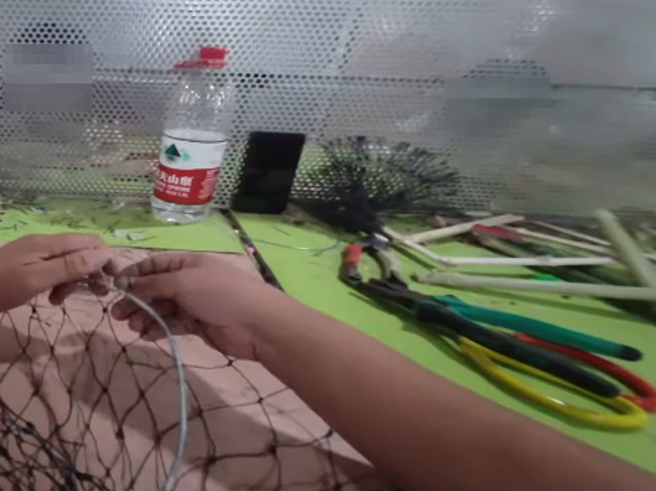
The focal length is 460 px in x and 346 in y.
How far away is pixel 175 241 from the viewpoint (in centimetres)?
62.9

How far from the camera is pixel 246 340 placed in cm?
33.0

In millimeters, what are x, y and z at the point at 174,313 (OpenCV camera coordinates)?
(-110, 75, 372)

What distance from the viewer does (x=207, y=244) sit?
2.098 ft

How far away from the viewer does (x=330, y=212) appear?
0.763m

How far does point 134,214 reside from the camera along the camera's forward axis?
69.1 cm

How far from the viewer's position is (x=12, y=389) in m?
0.304

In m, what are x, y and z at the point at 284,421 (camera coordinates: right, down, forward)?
(-0.031, 0.163, 0.374)

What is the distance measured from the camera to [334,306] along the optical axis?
0.562 meters

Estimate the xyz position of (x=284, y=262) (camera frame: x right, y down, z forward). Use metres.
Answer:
(-0.048, 0.030, 0.628)

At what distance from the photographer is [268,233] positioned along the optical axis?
2.318 ft

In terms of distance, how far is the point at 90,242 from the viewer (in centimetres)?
31.5
